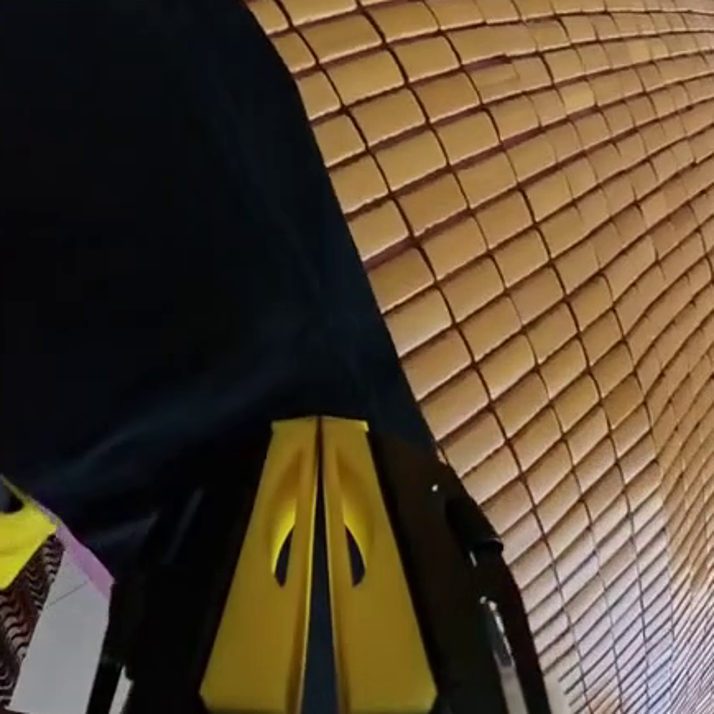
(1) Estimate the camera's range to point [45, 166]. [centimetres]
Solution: 17.3 centimetres.
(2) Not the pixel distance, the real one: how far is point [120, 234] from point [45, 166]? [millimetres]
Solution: 51 millimetres.
